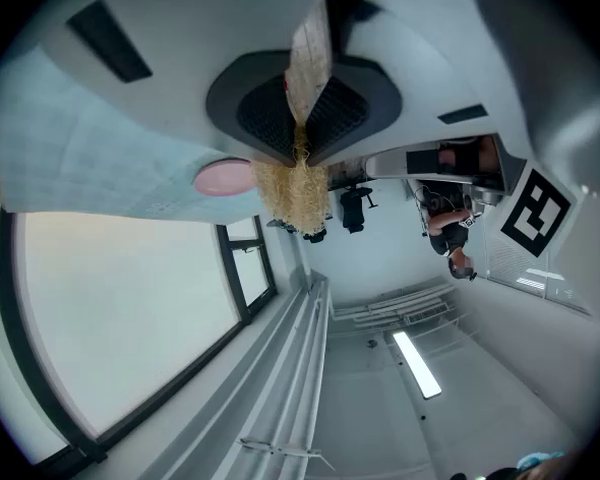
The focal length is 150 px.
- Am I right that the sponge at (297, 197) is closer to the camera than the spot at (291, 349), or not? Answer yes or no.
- yes
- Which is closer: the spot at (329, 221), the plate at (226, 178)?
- the plate at (226, 178)
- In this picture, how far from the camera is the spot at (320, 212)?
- 0.13 m
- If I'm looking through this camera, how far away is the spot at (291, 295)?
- 2.31 m
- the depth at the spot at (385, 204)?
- 2.94 m
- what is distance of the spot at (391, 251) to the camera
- 2.96 m
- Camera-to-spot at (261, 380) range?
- 0.93 m
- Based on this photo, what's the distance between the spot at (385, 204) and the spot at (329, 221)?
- 1.25 m
